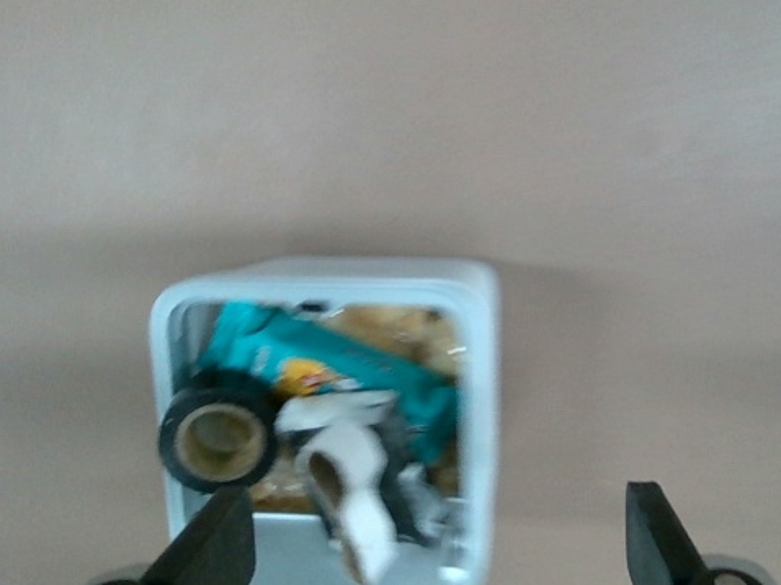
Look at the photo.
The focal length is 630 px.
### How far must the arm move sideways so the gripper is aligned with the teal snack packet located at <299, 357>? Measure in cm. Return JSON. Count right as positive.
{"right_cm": -7}

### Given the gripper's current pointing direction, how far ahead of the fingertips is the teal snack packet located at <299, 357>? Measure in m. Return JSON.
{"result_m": 0.12}

